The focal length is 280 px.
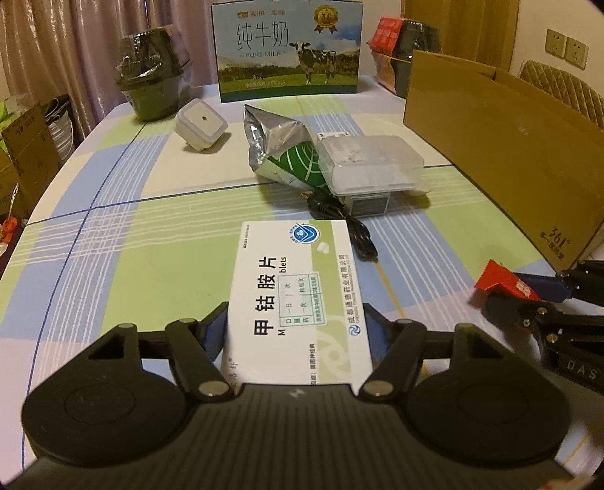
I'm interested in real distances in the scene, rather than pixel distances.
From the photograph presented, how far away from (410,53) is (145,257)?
555 mm

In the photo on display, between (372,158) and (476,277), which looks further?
(372,158)

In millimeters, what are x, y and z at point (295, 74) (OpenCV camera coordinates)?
(-5, -310, 464)

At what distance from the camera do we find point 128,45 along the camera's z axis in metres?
0.318

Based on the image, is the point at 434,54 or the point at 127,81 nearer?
the point at 434,54

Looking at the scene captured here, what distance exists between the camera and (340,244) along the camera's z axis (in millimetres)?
169

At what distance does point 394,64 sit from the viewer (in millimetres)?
462

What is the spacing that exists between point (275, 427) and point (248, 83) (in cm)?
53.3

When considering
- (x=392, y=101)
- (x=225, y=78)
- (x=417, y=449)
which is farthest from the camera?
(x=392, y=101)

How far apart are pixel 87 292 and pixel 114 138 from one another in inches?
13.42

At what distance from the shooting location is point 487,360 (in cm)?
6.0

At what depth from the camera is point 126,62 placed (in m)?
0.333

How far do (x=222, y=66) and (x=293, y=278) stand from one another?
1.480 ft

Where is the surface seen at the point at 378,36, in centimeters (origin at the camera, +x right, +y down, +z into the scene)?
(17.8, -44.7, 48.2)

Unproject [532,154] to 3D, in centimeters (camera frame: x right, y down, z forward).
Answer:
(23.0, -8.4, 19.5)

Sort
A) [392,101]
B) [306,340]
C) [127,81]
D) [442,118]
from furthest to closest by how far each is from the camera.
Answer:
1. [392,101]
2. [127,81]
3. [442,118]
4. [306,340]

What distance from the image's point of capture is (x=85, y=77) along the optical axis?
0.951 metres

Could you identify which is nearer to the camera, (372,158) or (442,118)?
(372,158)

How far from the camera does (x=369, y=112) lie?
0.436 metres

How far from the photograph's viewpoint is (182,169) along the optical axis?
1.038ft

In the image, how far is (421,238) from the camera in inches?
9.15

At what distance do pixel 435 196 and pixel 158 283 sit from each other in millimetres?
281

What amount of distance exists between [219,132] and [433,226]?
282 mm
